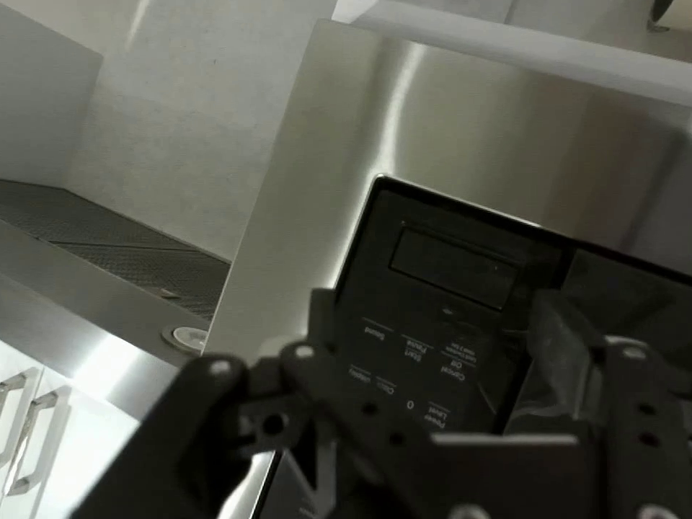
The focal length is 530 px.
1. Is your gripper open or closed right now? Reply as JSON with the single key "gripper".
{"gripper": "open"}
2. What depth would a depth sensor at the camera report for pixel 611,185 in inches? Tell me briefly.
Approximately 10.3 inches.
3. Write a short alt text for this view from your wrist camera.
A tilted view of a stainless steel appliance with a black control panel, with a dark gripper in the foreground and white cabinets to the left.
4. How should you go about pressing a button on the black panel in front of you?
Approach the panel slowly and press the chosen button gently with one fingertip, taking care not to scratch the surface or hit neighbouring buttons.
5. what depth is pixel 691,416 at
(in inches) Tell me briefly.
Somewhere near 4.6 inches.
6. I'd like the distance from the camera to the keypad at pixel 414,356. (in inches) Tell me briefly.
Roughly 11.4 inches.
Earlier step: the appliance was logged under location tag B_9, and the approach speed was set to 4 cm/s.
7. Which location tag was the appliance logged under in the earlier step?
The appliance was logged under location tag B_9.
